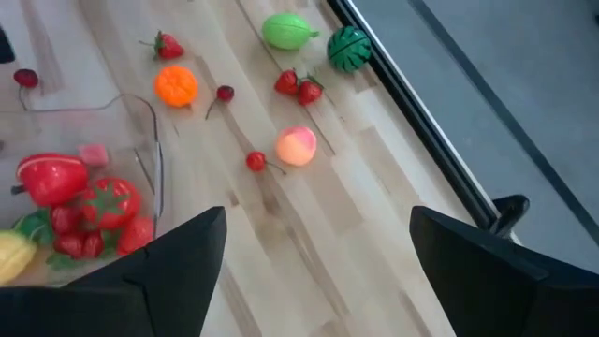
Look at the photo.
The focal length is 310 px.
With the camera turned upside down around its lens axis, which side of the pink-orange peach would the yellow fruit at 17,248 be on, left or right?
Right
Gust hitting the yellow fruit at 17,248 on its centre-facing side: would it move left or right in the photo?
Left
In OpenGL-style texture coordinates with v = 0 at the bottom of the image, which has the greater v, the light green fruit at 287,33 or the pink-orange peach?
The light green fruit
